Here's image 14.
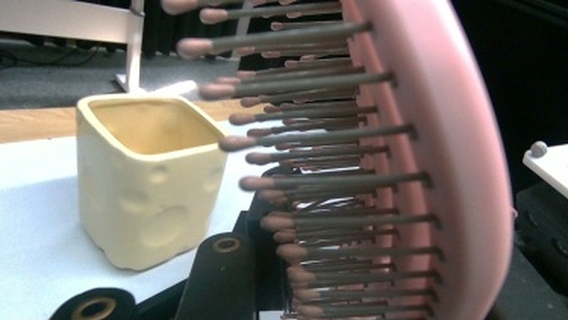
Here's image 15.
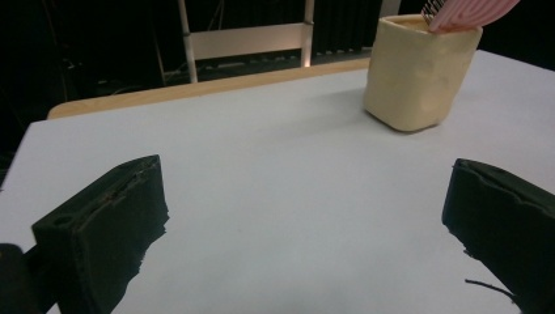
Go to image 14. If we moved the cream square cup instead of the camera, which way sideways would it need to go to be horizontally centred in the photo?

right

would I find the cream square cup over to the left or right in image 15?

right

